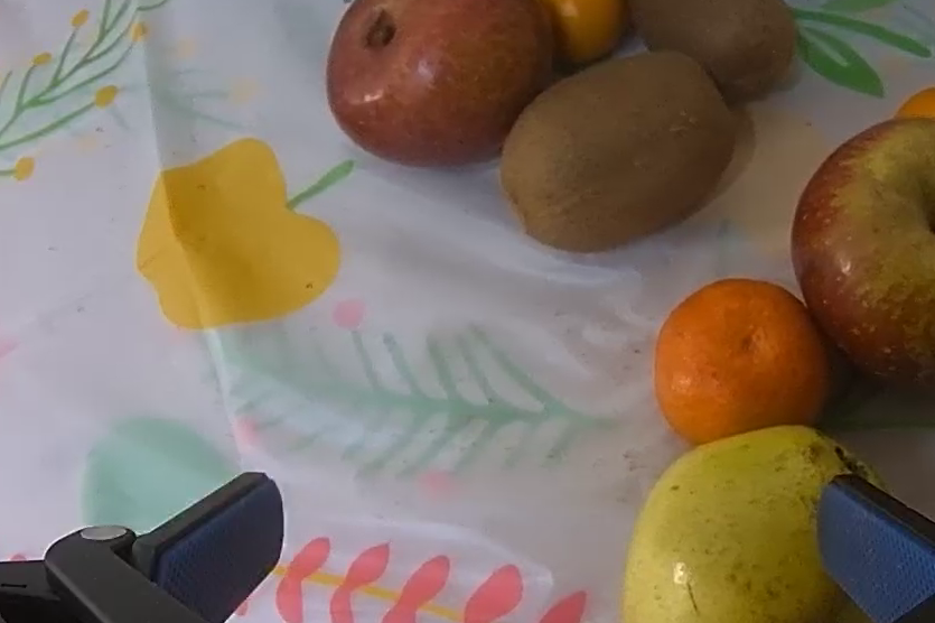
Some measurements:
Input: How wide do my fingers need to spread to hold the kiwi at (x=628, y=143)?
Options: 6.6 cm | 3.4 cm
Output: 6.6 cm
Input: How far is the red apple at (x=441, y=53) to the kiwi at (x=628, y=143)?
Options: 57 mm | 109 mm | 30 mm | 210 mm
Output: 57 mm
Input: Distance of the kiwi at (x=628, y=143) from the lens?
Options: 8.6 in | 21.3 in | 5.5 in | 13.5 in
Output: 8.6 in
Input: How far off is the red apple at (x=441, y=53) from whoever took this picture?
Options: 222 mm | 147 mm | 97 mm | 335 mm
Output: 222 mm
